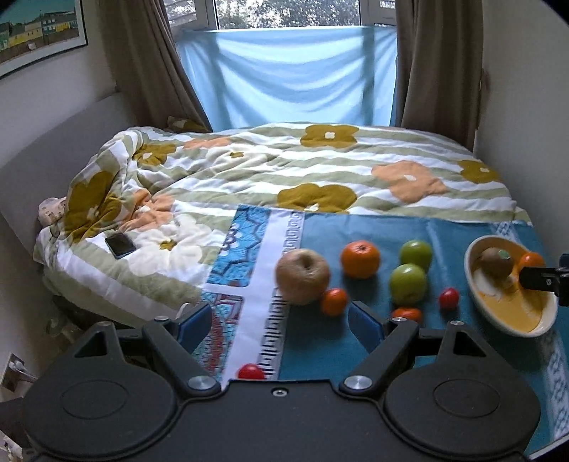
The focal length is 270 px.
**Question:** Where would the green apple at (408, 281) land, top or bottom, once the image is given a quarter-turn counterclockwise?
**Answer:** top

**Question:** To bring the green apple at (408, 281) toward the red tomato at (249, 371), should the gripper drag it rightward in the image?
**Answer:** no

